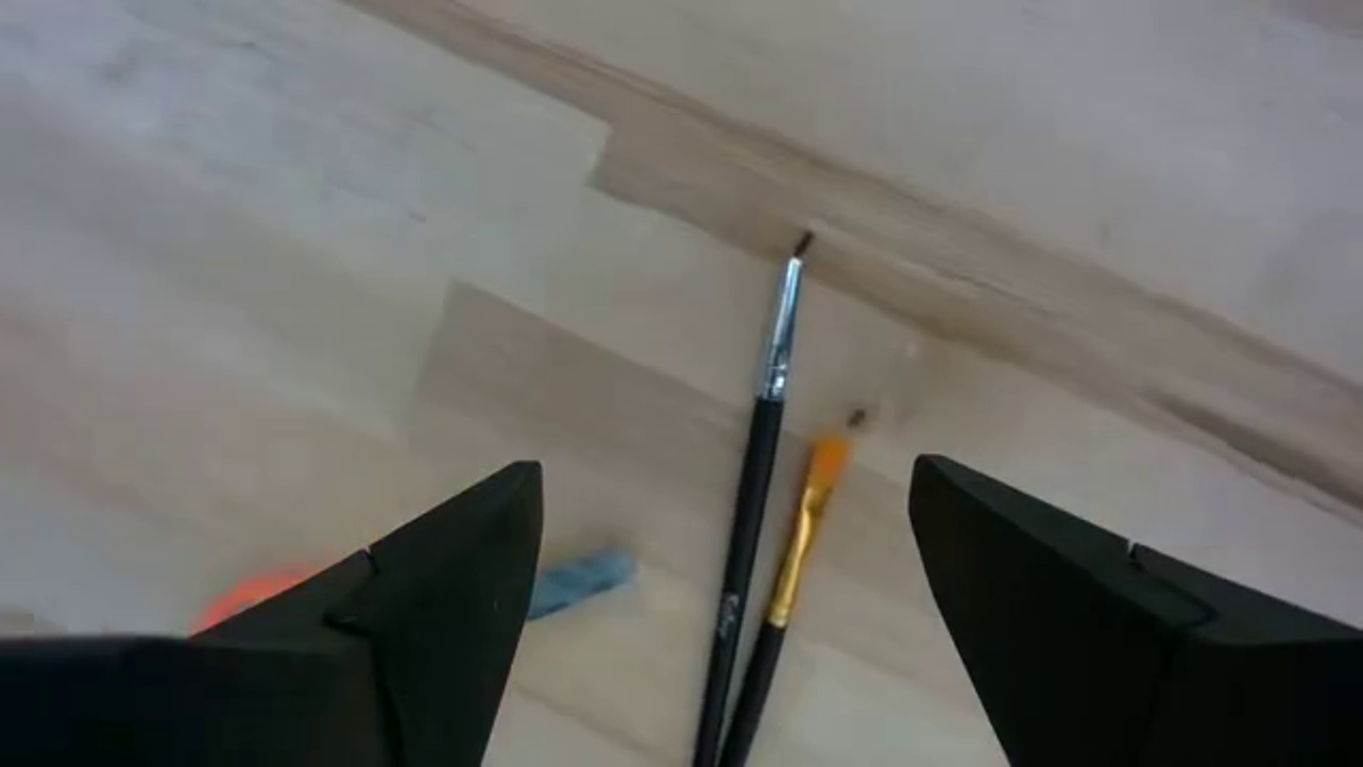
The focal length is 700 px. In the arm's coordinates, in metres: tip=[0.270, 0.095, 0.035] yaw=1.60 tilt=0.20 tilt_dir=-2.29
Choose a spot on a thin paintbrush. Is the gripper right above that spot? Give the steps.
Thin paintbrush: pixel (763, 429)
Spot straight below the gripper: (757, 408)
Offset right in the picture ≈ 0.002 m
Offset up in the picture ≈ -0.005 m
Picture right, in the arm's axes = (cos(yaw), sin(yaw)) = (cos(1.60), sin(1.60)) = (-0.029, 1.000)
Picture up, in the arm's axes = (-sin(yaw), cos(yaw)) = (-1.000, -0.029)
Move = offset right * picture right + offset up * picture up = 0.002 * (-0.029, 1.000) + (-0.005) * (-1.000, -0.029) = (0.005, 0.002) m
New position = tip + move = (0.270, 0.095) + (0.005, 0.002) = (0.275, 0.097) m
Length of the move = sqrt(0.005^2 + 0.002^2) = 0.005 m
Lined up (within 0.02 m)? 0.005 < 0.02, so yes
